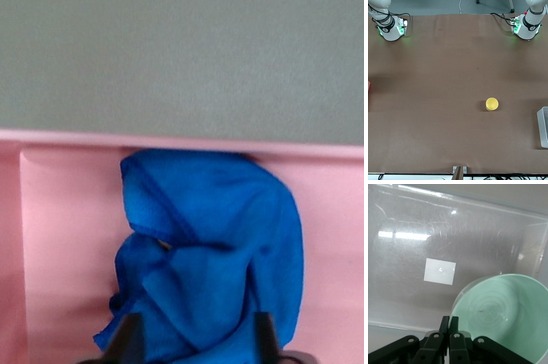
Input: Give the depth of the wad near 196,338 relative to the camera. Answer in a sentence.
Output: It's about 0.219 m away.
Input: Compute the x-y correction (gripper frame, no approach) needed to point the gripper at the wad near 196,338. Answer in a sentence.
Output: The offset is 0.004 m to the left and 0.030 m down.
